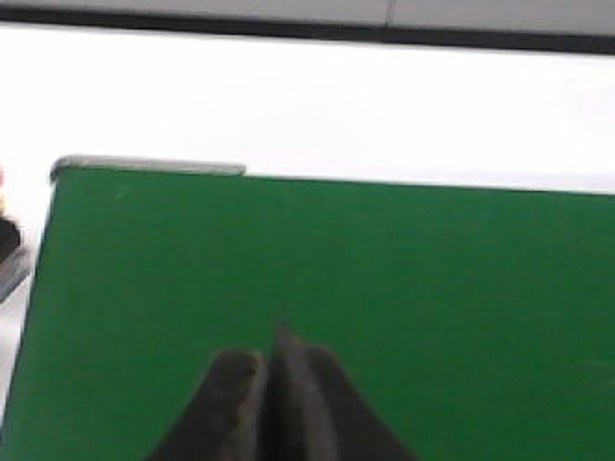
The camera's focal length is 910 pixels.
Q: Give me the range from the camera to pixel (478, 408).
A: ~0.319 meters
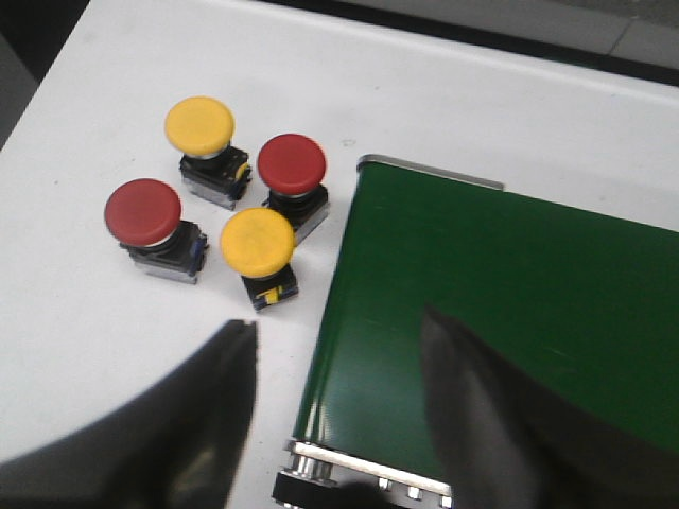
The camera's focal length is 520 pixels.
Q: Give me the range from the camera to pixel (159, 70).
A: ~0.398 meters
